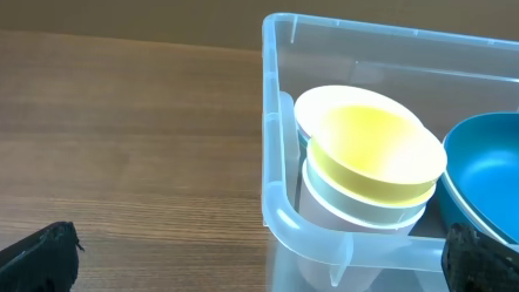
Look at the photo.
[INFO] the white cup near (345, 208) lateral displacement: 4.5 centimetres right
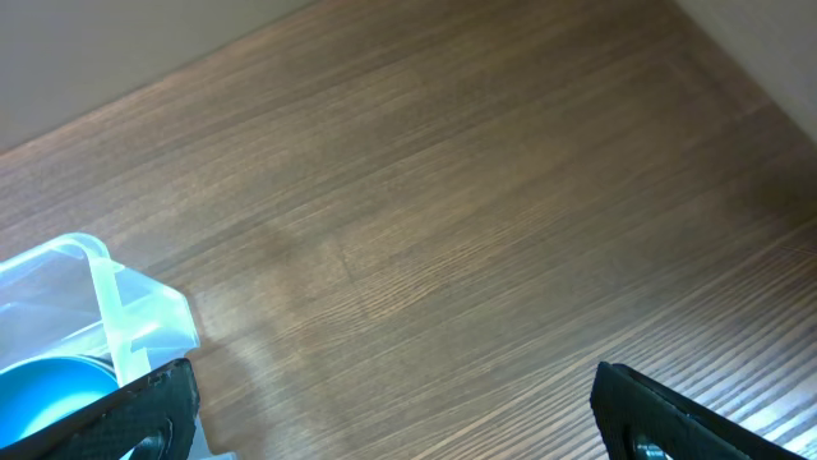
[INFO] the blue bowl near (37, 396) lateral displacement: 31.5 centimetres left
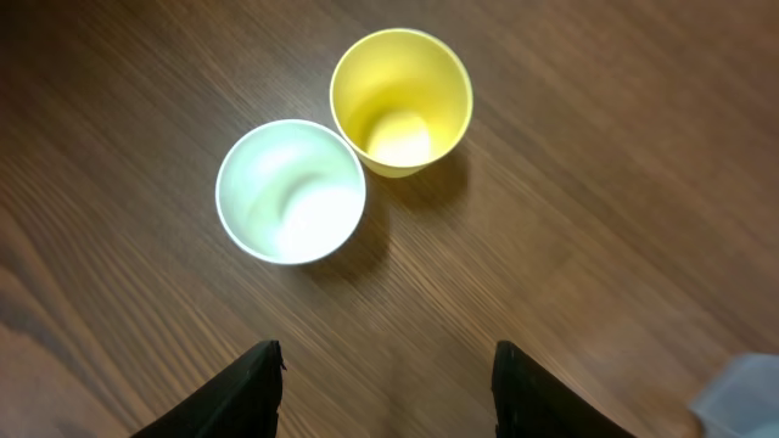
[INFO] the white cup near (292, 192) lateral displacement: 7.1 centimetres left
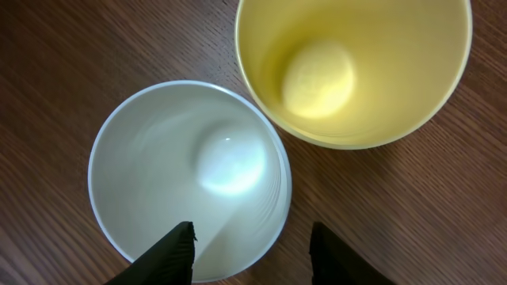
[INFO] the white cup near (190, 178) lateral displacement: 4.1 centimetres left
